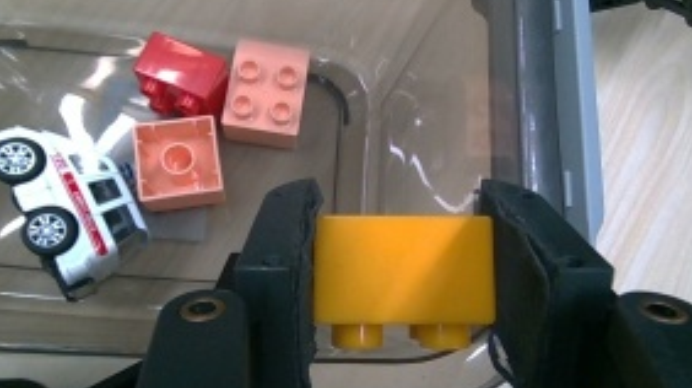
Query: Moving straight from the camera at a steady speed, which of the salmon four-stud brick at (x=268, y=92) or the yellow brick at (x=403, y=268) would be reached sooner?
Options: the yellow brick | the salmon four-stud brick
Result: the yellow brick
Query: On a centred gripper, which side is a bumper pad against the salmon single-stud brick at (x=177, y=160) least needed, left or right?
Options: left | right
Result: right
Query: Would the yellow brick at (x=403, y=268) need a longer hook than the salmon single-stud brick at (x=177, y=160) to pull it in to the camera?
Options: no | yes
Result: no
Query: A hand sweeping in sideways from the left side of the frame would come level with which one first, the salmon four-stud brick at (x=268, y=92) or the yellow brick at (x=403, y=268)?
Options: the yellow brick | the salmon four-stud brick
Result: the salmon four-stud brick
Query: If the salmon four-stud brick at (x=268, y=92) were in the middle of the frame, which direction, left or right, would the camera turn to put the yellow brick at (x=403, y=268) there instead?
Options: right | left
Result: right
